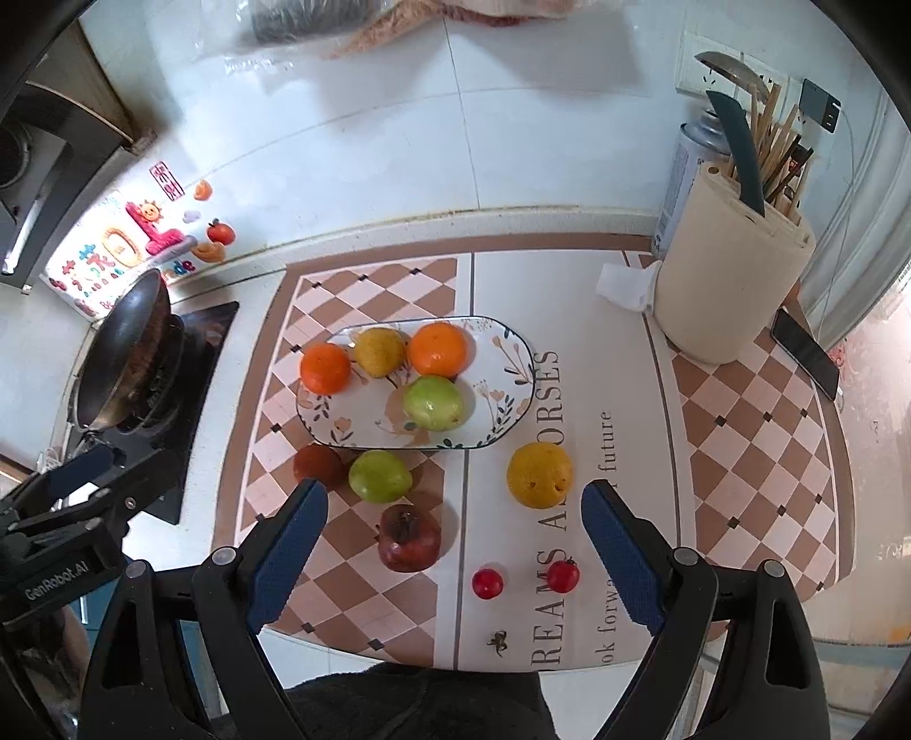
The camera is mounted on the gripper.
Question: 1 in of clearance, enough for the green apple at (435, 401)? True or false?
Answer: False.

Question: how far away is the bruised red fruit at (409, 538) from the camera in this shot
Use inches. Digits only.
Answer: 11.1

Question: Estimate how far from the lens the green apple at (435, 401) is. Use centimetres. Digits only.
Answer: 33.6

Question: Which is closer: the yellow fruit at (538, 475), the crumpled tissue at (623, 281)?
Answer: yellow fruit

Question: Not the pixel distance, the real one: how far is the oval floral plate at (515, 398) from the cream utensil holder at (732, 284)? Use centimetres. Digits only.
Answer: 26.3

